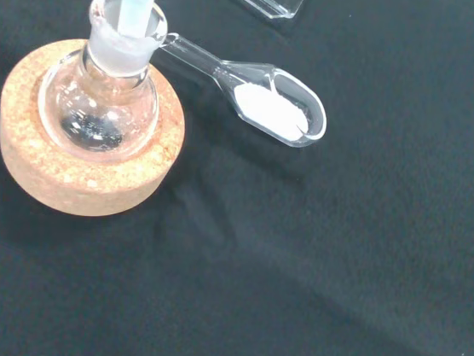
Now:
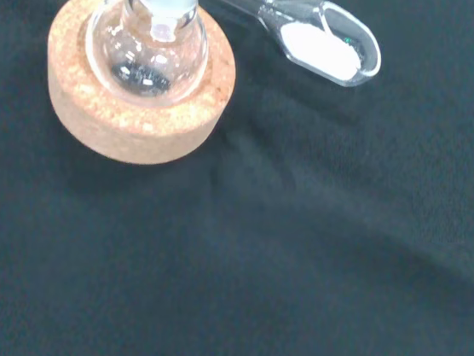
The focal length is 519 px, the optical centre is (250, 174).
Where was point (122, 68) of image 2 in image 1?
[73, 124]
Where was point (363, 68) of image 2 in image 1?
[310, 131]
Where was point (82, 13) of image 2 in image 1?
[37, 69]
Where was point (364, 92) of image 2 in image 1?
[310, 152]
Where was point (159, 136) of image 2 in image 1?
[103, 192]
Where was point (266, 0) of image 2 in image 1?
[221, 62]
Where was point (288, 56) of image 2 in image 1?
[240, 115]
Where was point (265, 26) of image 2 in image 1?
[219, 86]
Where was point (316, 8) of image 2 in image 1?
[267, 73]
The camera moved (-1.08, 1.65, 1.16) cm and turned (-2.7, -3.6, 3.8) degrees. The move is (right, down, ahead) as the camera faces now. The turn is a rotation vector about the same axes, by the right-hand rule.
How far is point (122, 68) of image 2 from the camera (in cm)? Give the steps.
In image 1: (73, 124)
Lens distortion: small
Corrected for the turn = (73, 124) rotated by (2.7, 3.6, -3.8) degrees = (104, 111)
Shift in y = 111 − 68 = 43 px
Pixels from centre = 111 − 174 = -63 px
Depth = (focal length × move down − pixels from centre × move ahead) ÷ shift = (519 × 1.65 − (-63) × 1.16) ÷ 43 = (856.35 − (-73.08)) ÷ 43 = 929.43 ÷ 43 = 21.6 cm
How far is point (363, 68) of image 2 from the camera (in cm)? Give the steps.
In image 1: (310, 131)
Lens distortion: small
Corrected for the turn = (310, 131) rotated by (2.7, 3.6, -3.8) degrees = (340, 101)
Shift in y = 101 − 68 = 33 px
Pixels from centre = 101 − 174 = -73 px
Depth = (focal length × move down − pixels from centre × move ahead) ÷ shift = (519 × 1.65 − (-73) × 1.16) ÷ 33 = (856.35 − (-84.68)) ÷ 33 = 941.03 ÷ 33 = 28.5 cm
